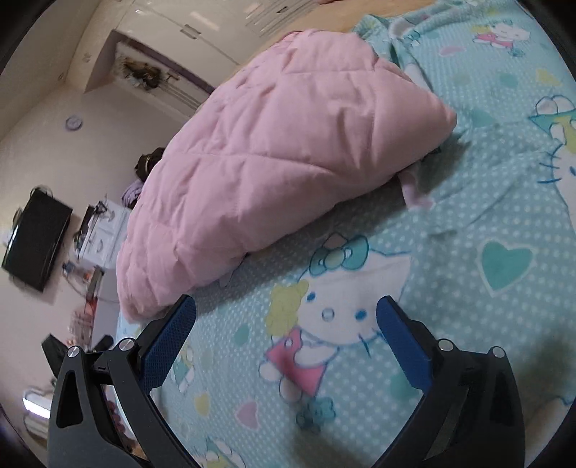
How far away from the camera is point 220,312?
206 mm

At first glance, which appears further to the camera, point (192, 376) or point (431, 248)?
point (192, 376)

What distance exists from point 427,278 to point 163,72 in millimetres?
3200

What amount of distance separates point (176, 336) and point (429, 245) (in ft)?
0.426

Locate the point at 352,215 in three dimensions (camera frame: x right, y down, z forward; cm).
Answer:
(4.4, -1.4, 14.3)

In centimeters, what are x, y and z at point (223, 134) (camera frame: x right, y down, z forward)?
(-5.1, -8.2, 16.2)

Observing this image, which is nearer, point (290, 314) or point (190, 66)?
point (290, 314)

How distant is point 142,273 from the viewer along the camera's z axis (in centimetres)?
22.6

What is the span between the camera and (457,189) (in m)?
0.092

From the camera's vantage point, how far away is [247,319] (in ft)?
0.570

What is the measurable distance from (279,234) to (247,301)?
0.238ft

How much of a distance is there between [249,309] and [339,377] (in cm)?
10.0

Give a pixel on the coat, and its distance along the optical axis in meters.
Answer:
(288,151), 0.115 meters

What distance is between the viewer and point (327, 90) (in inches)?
4.22

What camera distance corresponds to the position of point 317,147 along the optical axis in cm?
10.8

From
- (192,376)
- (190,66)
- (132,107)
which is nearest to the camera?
(192,376)

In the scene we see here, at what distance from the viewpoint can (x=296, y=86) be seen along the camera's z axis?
12.0cm

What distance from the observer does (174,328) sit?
0.082m
